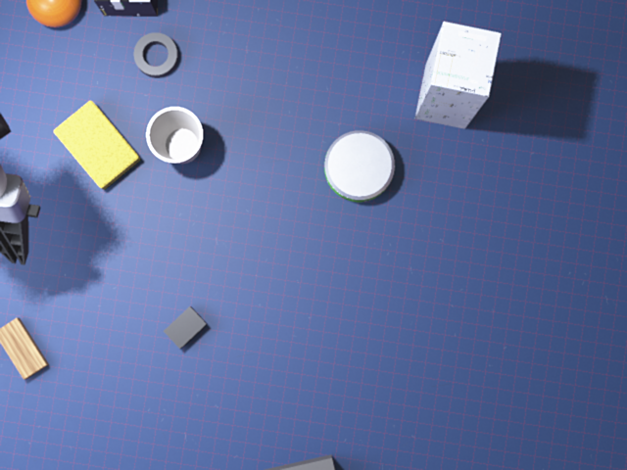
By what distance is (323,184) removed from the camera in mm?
1536

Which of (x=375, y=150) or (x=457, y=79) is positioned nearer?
(x=457, y=79)

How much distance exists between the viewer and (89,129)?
1513mm

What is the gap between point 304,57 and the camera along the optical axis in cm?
154.8

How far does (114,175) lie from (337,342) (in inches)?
13.41

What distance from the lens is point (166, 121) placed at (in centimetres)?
149.2

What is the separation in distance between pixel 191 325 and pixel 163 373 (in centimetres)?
7.1

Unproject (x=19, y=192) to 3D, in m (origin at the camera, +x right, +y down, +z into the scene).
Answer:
(-0.299, -0.043, 1.257)

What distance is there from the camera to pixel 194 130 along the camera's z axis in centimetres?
151.5

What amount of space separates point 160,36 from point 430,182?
0.380 m

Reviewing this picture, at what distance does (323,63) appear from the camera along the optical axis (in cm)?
154.7

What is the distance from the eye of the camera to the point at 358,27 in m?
1.551

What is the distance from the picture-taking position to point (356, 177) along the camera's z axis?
150.1cm

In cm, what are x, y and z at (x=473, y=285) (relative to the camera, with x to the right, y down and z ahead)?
(19.7, 6.2, 152.6)

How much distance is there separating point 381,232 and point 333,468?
293 mm

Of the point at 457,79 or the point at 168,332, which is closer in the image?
the point at 457,79

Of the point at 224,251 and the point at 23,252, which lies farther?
the point at 224,251

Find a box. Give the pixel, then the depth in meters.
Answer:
(458, 74), 1.328 meters
